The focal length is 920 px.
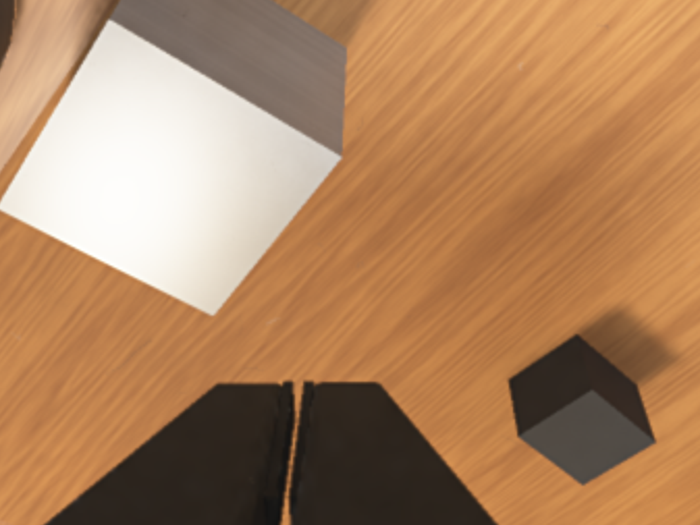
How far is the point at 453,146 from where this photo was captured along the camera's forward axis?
0.200 m

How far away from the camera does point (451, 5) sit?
0.590 feet

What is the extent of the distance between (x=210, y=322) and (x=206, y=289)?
6.4cm

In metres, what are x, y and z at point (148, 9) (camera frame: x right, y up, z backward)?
(-0.033, 0.041, -0.147)

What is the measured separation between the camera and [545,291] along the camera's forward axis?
22.5 centimetres

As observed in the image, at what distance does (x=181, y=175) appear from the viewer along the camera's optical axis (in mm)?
155

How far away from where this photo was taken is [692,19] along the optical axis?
18.1cm

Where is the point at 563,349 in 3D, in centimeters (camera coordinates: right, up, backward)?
(5.4, -2.2, -23.4)

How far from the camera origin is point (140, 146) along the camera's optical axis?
15.2cm

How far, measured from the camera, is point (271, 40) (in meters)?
0.167

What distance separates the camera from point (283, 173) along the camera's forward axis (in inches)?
6.09
